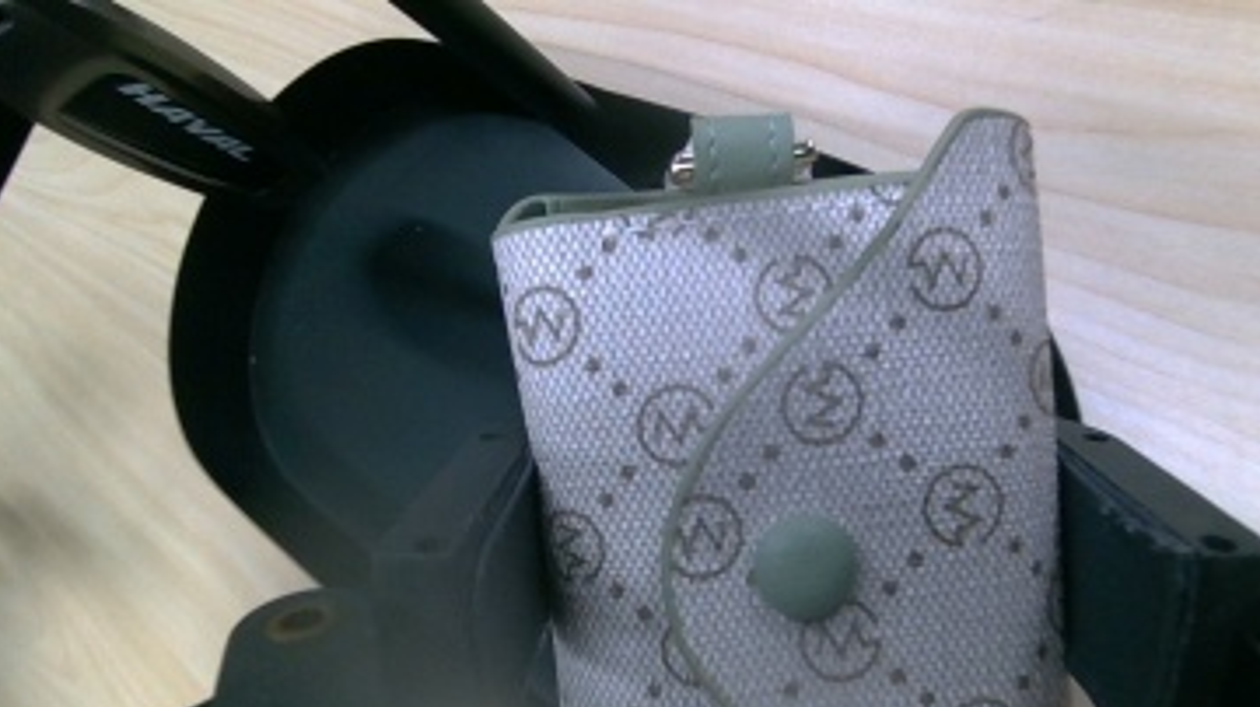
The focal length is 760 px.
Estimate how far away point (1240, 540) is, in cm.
6.7
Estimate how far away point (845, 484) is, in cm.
7.6
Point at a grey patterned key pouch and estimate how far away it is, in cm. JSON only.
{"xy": [782, 334], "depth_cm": 7.5}
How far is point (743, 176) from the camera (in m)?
0.080
